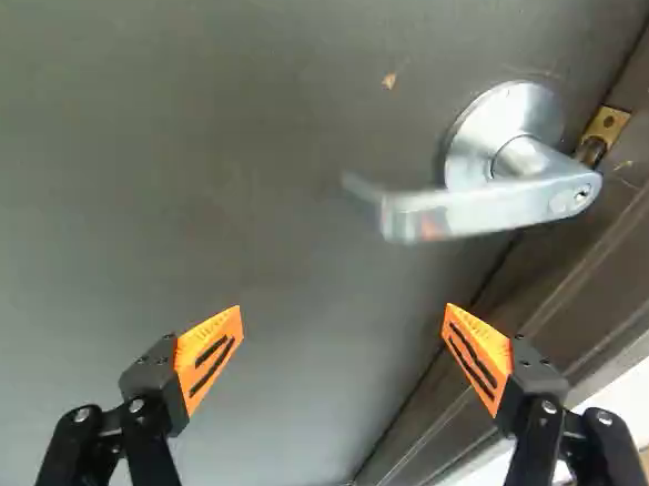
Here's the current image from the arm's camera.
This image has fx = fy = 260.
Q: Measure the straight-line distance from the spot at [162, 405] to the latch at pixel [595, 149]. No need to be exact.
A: 30 cm
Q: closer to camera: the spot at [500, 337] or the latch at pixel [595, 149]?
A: The spot at [500, 337]
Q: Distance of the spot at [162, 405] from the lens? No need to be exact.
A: 11 cm
